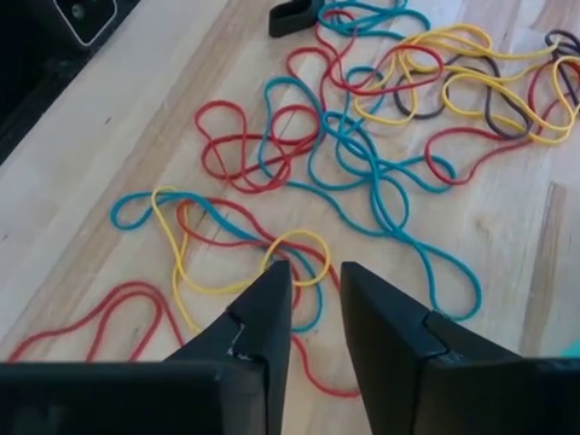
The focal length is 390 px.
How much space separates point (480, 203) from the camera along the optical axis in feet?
0.770

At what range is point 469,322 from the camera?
0.680ft

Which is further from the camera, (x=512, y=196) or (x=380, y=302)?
(x=512, y=196)

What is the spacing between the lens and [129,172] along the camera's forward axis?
24.0cm

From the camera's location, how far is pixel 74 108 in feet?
0.849

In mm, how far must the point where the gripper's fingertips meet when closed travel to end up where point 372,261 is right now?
116

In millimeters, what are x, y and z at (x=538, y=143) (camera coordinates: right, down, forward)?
(159, -48, 252)

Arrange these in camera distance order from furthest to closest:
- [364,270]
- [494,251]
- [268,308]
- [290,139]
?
[290,139]
[494,251]
[364,270]
[268,308]

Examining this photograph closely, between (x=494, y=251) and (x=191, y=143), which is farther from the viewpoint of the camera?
(x=191, y=143)

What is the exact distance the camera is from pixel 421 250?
0.221m

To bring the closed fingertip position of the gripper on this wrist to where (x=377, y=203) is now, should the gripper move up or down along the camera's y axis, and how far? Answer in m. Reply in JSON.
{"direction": "up", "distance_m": 0.026}

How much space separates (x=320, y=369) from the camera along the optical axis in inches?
7.75

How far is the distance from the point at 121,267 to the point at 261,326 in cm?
17.2

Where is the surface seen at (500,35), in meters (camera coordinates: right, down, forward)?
(0.156, -0.135, 0.289)

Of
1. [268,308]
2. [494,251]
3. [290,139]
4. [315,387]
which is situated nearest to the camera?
[268,308]

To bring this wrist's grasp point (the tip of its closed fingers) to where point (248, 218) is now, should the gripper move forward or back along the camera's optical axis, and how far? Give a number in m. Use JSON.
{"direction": "forward", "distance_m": 0.119}

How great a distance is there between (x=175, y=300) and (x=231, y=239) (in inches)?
1.73

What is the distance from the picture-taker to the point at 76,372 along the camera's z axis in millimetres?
34

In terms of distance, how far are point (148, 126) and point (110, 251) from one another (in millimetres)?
86

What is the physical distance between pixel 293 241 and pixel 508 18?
243 millimetres

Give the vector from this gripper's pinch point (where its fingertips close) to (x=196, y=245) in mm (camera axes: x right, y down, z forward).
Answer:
(-62, -2, 112)

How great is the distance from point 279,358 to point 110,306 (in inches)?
6.47

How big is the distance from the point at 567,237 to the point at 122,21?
33.2 centimetres

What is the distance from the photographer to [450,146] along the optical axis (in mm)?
250

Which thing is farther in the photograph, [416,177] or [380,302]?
[416,177]

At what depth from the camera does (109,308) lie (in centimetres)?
20.6

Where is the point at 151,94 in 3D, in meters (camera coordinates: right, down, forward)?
(-0.093, -0.083, 0.264)
